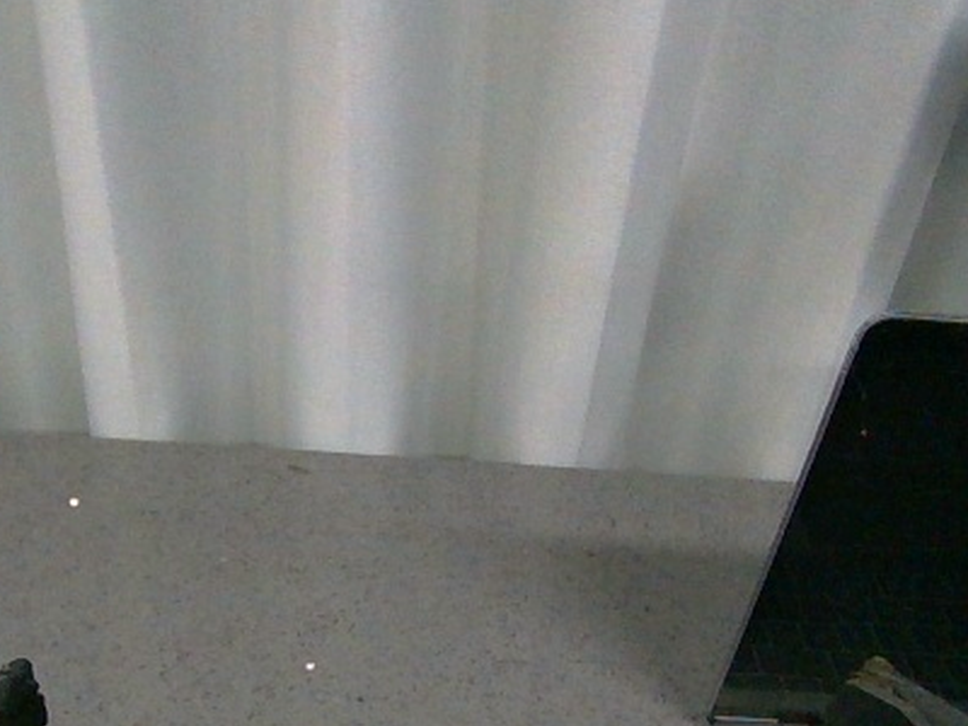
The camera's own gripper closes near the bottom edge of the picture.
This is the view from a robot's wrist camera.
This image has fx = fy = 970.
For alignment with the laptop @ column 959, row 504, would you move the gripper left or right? Right.
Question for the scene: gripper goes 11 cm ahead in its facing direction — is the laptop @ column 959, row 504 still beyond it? Yep.
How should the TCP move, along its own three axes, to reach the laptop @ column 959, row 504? 22.6 cm to the right / 11.9 cm down / 24.0 cm forward.
